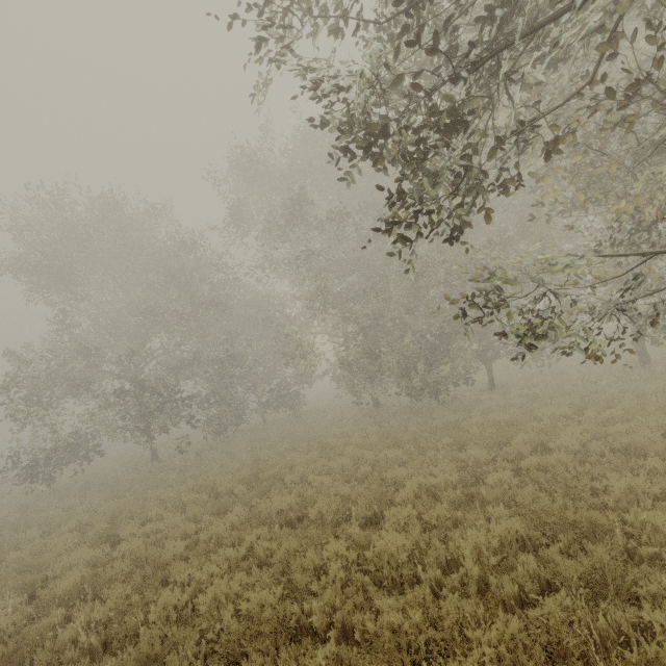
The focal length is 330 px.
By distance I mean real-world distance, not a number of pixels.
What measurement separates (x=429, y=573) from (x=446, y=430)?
22.4 feet

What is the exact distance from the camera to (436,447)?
10.8 metres

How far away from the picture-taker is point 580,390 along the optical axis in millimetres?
12539

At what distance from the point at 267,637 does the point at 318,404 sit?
31.6 metres

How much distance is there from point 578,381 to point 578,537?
12.0m

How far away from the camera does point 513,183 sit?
4.12 meters

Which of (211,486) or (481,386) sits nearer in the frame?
(211,486)

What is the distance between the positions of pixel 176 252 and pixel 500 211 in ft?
55.5

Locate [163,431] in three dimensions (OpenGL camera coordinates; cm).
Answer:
(-801, -466, -1577)

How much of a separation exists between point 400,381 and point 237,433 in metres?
13.8

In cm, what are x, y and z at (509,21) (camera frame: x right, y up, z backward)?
(206, 363, -388)

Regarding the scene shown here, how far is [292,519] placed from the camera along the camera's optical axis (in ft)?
25.8

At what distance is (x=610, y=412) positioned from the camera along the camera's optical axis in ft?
30.8

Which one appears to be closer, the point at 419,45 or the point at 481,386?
the point at 419,45

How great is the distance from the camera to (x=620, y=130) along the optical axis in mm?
7434

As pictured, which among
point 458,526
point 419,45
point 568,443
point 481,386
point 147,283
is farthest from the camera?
point 481,386

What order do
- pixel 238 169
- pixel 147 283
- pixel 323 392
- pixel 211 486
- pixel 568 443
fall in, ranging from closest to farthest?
pixel 568 443, pixel 211 486, pixel 147 283, pixel 238 169, pixel 323 392

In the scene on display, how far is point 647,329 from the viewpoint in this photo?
30.9 ft

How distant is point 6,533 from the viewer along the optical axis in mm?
10914

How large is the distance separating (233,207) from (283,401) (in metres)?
13.3

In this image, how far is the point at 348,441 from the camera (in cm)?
1434

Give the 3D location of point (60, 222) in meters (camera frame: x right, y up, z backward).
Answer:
(-13.87, 5.65, -16.97)

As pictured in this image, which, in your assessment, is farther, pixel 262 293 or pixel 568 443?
pixel 262 293
